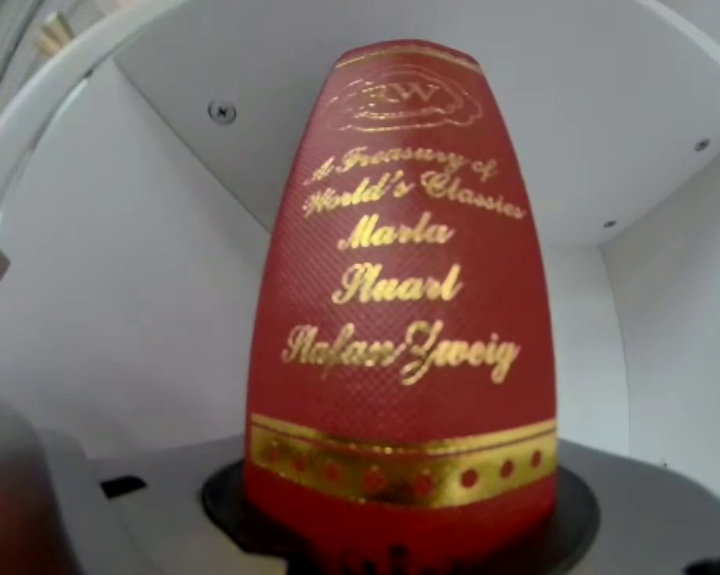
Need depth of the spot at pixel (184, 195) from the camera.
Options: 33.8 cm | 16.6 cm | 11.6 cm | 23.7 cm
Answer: 11.6 cm
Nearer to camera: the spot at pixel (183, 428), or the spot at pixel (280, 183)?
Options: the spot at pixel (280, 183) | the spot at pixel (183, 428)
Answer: the spot at pixel (183, 428)
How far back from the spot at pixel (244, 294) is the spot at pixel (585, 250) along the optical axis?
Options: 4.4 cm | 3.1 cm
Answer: 3.1 cm
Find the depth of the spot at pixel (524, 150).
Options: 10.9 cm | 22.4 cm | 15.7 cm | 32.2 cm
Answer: 10.9 cm
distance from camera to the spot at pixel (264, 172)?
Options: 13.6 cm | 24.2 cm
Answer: 13.6 cm
